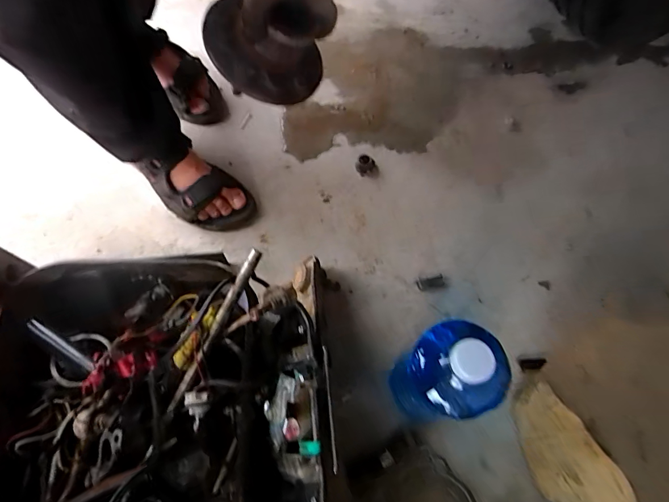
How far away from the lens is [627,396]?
0.473 meters

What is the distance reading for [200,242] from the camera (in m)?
0.683

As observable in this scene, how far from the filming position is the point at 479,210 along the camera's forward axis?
71.7 centimetres

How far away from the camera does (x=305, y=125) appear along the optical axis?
0.798 metres

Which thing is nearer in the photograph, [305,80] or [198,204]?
[305,80]

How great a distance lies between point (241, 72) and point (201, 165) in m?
0.219

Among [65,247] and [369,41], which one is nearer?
[65,247]

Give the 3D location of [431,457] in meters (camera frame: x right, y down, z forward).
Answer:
(0.139, 0.296, 0.581)

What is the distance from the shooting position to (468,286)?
2.234 feet

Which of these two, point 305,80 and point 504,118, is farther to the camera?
point 504,118

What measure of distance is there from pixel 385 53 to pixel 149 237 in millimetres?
616

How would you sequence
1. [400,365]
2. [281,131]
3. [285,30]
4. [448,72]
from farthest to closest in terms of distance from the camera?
[448,72] > [281,131] > [400,365] > [285,30]

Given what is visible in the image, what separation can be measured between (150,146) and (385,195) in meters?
0.397

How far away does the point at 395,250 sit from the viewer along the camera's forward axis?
0.703 meters

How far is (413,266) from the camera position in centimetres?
69.5

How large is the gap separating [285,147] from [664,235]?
711mm

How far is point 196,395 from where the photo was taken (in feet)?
1.608

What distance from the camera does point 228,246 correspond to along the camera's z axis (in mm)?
693

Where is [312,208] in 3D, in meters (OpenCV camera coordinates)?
(-0.040, -0.076, 0.731)

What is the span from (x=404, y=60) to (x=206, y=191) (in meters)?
0.521

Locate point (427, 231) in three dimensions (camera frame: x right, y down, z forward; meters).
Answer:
(0.164, -0.034, 0.716)

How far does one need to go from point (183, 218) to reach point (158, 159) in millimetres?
103

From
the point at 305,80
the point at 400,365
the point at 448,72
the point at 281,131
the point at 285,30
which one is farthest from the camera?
the point at 448,72
